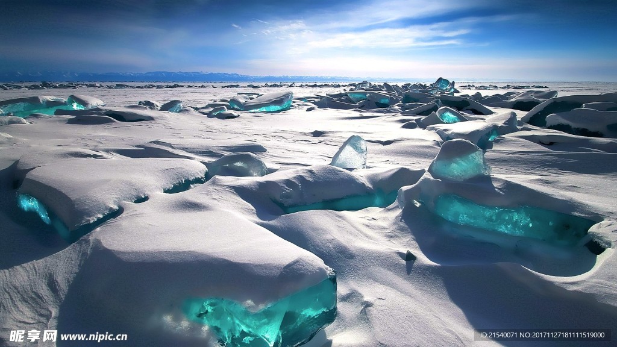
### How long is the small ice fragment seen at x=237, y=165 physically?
0.46 metres

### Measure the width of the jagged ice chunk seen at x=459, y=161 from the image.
0.35 metres

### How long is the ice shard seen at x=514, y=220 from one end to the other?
0.90 metres

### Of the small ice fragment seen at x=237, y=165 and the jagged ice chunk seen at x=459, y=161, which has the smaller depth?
The jagged ice chunk

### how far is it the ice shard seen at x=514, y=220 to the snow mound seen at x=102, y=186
2.42 metres

